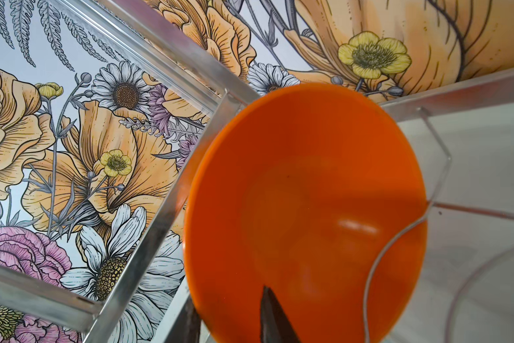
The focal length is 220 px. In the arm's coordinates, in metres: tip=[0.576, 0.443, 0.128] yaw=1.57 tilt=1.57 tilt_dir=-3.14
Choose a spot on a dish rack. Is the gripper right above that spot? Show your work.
Dish rack: at (0, 282)
Going straight down, the gripper lands at: (227, 302)
Error right in the image ~ -0.081 m
Error up in the image ~ 0.021 m
Image right, in the arm's axes = (cos(yaw), sin(yaw)) = (cos(1.57), sin(1.57)) = (0.001, 1.000)
Image up, in the arm's axes = (-sin(yaw), cos(yaw)) = (-1.000, 0.001)
Move = error right * image right + error up * image up = -0.081 * (0.001, 1.000) + 0.021 * (-1.000, 0.001) = (-0.021, -0.081) m
Target = tip + move = (0.576, 0.443) + (-0.021, -0.081) = (0.555, 0.362) m
Distance to move = sqrt((-0.021)**2 + (-0.081)**2) = 0.084 m
Lined up (within 0.02 m)? 0.084 >= 0.02, so no
